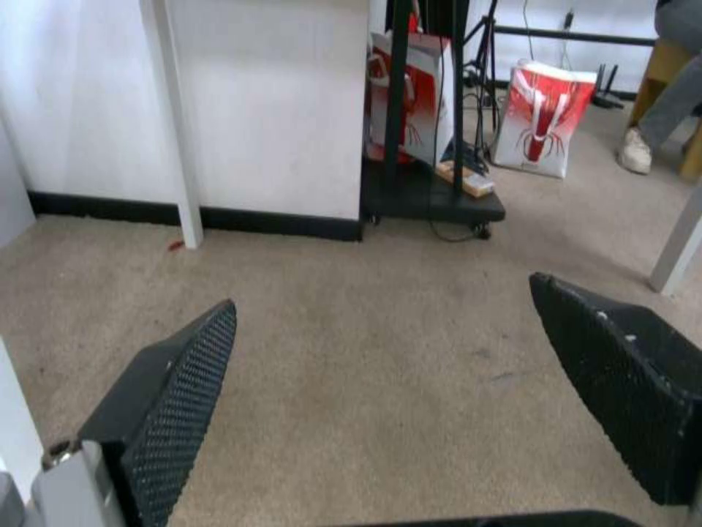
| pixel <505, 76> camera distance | 265.1cm |
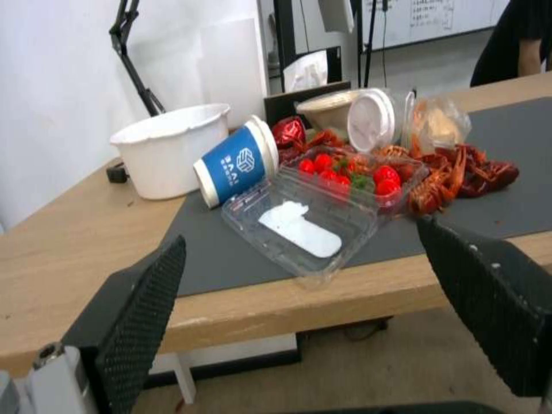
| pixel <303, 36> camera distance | 249.6cm |
